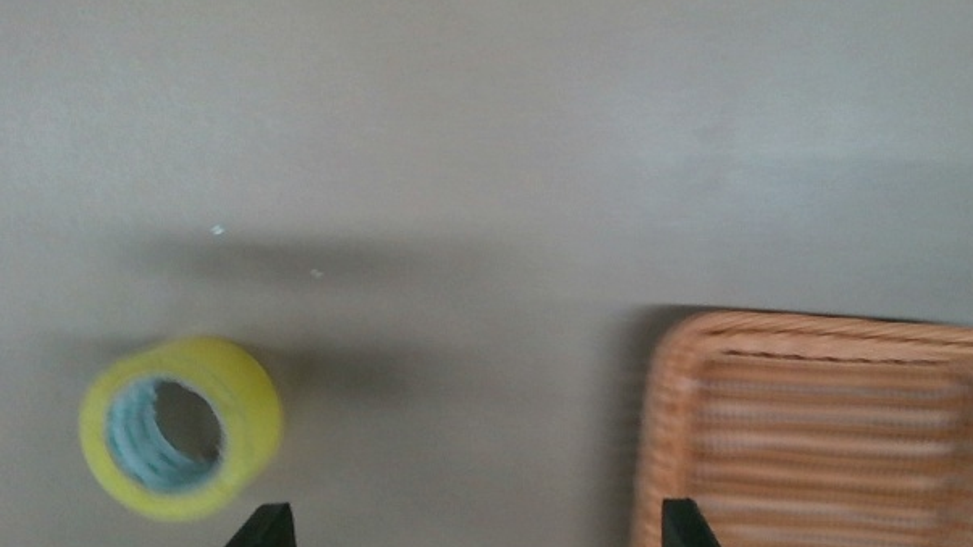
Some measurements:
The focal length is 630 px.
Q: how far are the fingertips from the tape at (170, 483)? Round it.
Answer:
About 12 in.
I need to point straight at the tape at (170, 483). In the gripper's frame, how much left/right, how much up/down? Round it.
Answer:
8 in left / 3 in down.
